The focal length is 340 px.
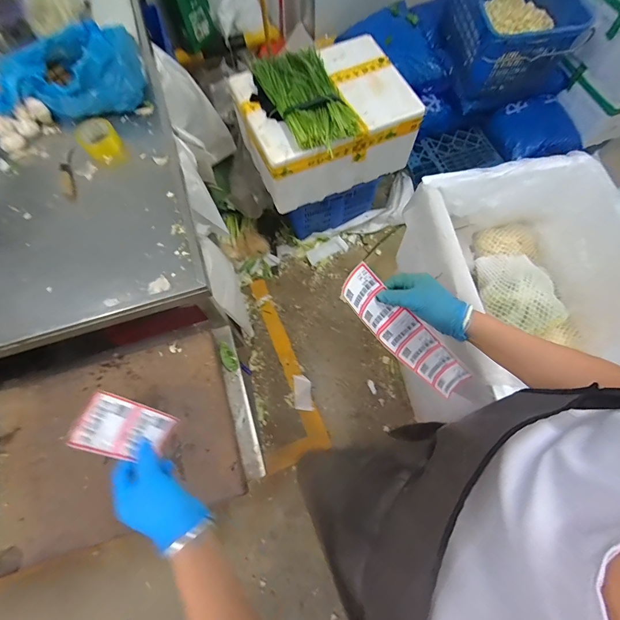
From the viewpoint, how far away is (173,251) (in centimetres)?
83.0

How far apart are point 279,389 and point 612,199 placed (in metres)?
1.243

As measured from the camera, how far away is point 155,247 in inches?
32.98

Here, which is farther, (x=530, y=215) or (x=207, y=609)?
(x=530, y=215)

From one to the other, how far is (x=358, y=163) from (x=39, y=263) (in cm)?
107.1

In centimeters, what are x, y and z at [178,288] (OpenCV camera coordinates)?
(-30.8, -4.9, 79.3)

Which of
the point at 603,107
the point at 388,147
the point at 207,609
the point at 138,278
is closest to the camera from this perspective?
the point at 207,609

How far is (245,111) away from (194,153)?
0.772 feet

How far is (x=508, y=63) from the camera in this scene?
1.430 m

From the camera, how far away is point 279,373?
1.502 m

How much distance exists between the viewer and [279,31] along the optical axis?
2.030 meters

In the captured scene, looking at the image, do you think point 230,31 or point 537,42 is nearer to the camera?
point 537,42

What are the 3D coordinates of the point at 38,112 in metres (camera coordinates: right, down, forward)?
(-0.766, -0.558, 0.952)

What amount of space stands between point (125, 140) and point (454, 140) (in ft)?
5.094

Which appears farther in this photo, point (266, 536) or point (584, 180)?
point (266, 536)

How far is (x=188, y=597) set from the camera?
337 millimetres

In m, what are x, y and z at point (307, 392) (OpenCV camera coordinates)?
(-0.011, 0.356, 1.452)

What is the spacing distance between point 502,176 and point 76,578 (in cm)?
187.2

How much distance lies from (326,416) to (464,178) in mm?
1022

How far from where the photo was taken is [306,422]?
4.714 ft

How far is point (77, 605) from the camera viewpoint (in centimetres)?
119.3

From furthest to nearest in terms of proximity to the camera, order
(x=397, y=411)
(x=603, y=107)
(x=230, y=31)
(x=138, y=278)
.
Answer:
1. (x=230, y=31)
2. (x=603, y=107)
3. (x=397, y=411)
4. (x=138, y=278)

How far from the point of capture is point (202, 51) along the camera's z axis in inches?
76.86
